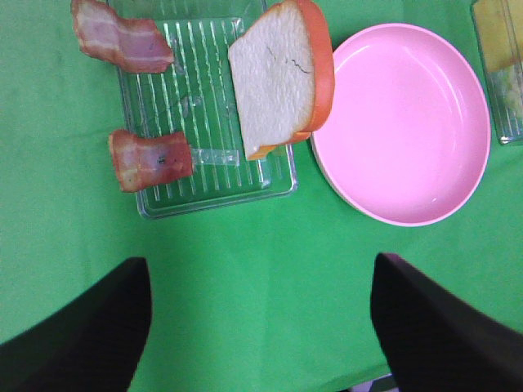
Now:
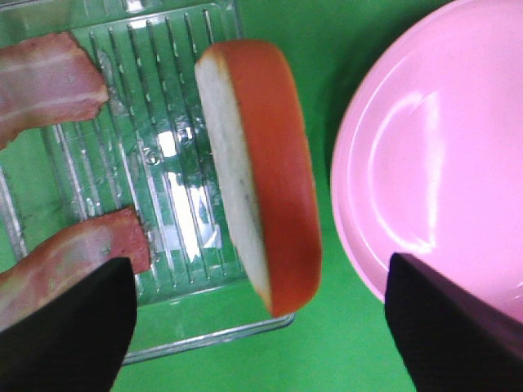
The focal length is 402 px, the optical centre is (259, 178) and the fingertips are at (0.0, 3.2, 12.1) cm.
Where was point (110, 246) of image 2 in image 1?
[165, 157]
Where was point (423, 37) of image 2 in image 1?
[357, 46]
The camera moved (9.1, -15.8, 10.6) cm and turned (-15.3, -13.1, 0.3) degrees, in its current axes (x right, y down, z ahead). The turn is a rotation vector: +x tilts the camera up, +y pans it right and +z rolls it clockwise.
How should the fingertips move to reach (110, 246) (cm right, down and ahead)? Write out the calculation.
Same point in image 1: (165, 157)
Lens distortion: small
Corrected for the turn = (165, 157) rotated by (15.3, 13.1, -0.3) degrees = (256, 47)
Parallax in y = 47 - 246 = -199 px
Pixels from centre = 47 - 178 = -131 px
Depth = (focal length · move down - pixels from centre · move ahead) / parallax = (402 · (-15.8) - (-131) · 10.6) / (-199) = (-6351.6 - (-1388.6)) / (-199) = -4963 / (-199) = 24.9 cm
Right of the camera = (x - centre x) · depth / focal length = (110 - 259) · 24.9 / 402 = -9.2 cm
Down from the camera = (y - centre y) · depth / focal length = (246 - 178) · 24.9 / 402 = 4.2 cm
From the fingertips = (right, down, depth) - fingertips = (-9.2, 4.2, 24.9) - (0.0, 3.2, 12.1) = (-9.2, 1.0, 12.8) cm
Would closing now pinch that exact spot? no
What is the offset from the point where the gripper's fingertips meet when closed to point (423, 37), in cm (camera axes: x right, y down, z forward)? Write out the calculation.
Same point in image 1: (357, 46)
Lens distortion: small
Corrected for the turn = (357, 46) rotated by (15.3, 13.1, -0.3) degrees = (485, -110)
Parallax in y = -110 - 37 = -147 px
Pixels from centre = -110 - 178 = -288 px
Depth = (focal length · move down - pixels from centre · move ahead) / parallax = (402 · (-15.8) - (-288) · 10.6) / (-147) = (-6351.6 - (-3052.8)) / (-147) = -3298.8 / (-147) = 22.4 cm
Right of the camera ≈ 9.0 cm
Down from the camera ≈ -7.7 cm
From the fingertips = (right, down, depth) - fingertips = (9.0, -7.7, 22.4) - (0.0, 3.2, 12.1) = (9.0, -10.9, 10.3) cm
Would closing now pinch that exact spot? no
